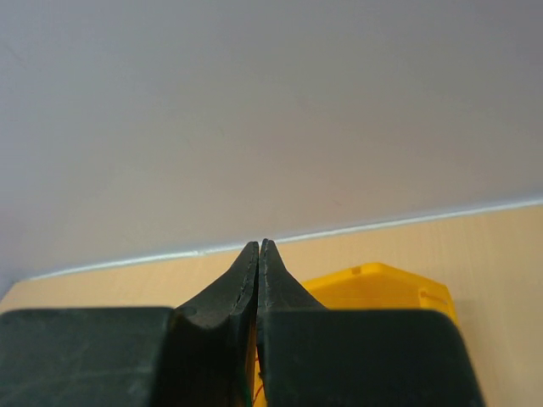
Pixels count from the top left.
How much distance separates the camera from the spot at pixel x=383, y=52, in centimeters? Answer: 23.5cm.
Estimate the camera's range to the spot at pixel x=47, y=25. In centimeters, please. Answer: Around 27.7cm.
How much is the distance from the spot at pixel x=47, y=25 to the spot at pixel x=133, y=64, in centimeters? Answer: I'd say 7.5cm.
